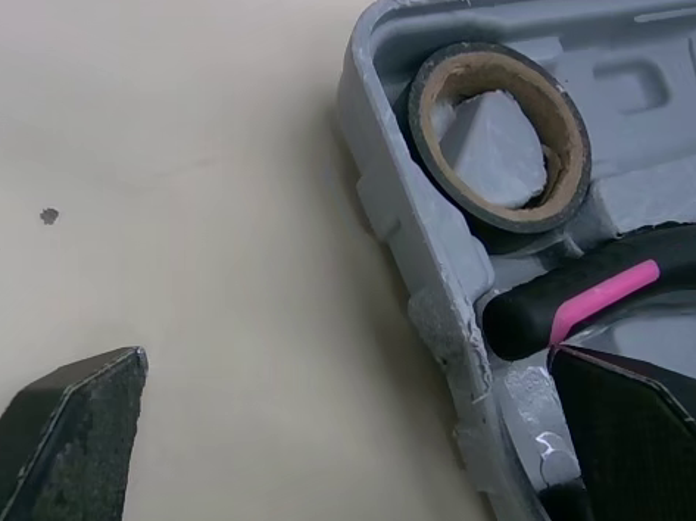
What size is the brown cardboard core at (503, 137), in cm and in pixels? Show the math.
True size ≈ 3.6 cm
Endpoints: (463, 55), (544, 218)
Size in pixels = √((544 - 463)² + (218 - 55)²) = 182 px
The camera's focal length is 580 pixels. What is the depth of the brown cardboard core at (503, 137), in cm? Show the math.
Distance = focal length × true size / size in pixels = 580 × 3.6 / 182 = 11.5 cm
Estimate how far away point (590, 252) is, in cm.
11.1
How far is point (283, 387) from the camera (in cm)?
10.4
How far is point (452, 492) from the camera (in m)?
0.107
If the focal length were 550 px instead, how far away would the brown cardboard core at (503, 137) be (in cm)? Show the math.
Distance = focal length × true size / size in pixels = 550 × 3.6 / 182 = 10.9 cm
